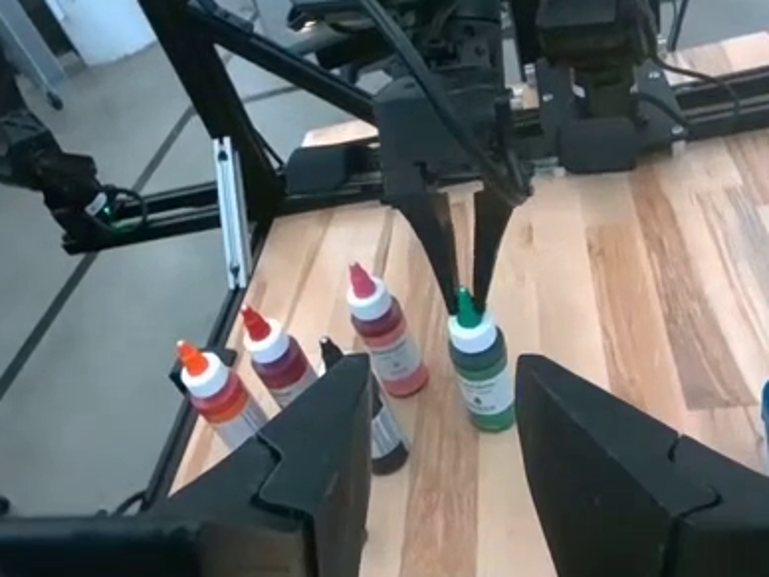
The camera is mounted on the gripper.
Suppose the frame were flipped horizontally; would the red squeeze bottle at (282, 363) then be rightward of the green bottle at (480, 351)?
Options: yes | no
yes

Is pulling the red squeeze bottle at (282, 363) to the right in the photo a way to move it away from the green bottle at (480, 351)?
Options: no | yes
no

